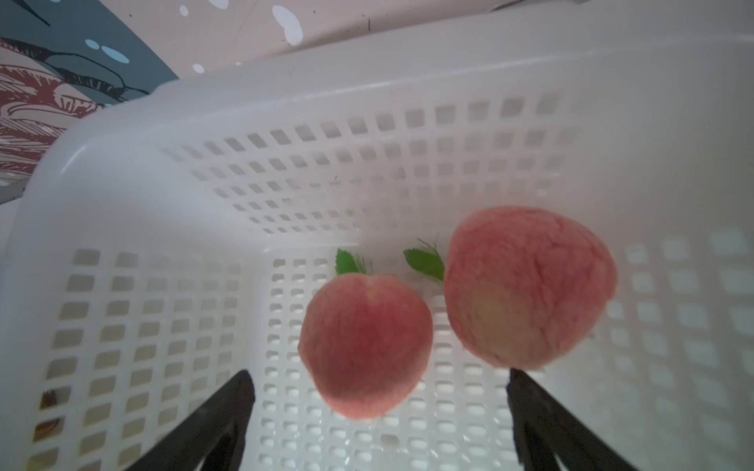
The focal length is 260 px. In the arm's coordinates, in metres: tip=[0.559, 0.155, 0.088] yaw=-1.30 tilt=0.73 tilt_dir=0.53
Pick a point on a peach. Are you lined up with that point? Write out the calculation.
Peach: pixel (365, 347)
Going straight down, the gripper lands at: (382, 380)
Error right in the picture ≈ -0.006 m
Error up in the picture ≈ 0.011 m
Picture right, in the arm's axes = (cos(yaw), sin(yaw)) = (cos(-1.30), sin(-1.30)) = (0.267, -0.964)
Picture up, in the arm's axes = (-sin(yaw), cos(yaw)) = (0.964, 0.267)
Move = error right · picture right + error up · picture up = -0.006 · (0.267, -0.964) + 0.011 · (0.964, 0.267) = (0.009, 0.009) m
Goal = tip + move = (0.559, 0.155) + (0.009, 0.009) = (0.568, 0.164) m
Distance to move = √(0.009² + 0.009²) = 0.013 m
Lined up (within 0.02 m)? 0.013 < 0.02, so yes
